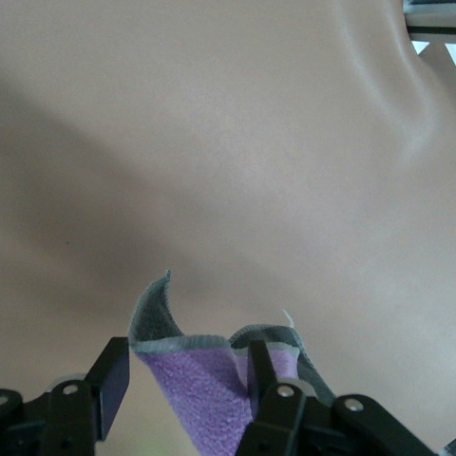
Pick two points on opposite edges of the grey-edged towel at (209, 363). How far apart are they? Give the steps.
True size ≈ 7.9 cm
Edges: (164, 393), (268, 325)
Apparent size = sqrt((268 - 164)^2 + (393 - 325)^2) = 124 px
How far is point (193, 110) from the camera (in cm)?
40.9
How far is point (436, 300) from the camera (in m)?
0.729
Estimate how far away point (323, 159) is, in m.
0.491
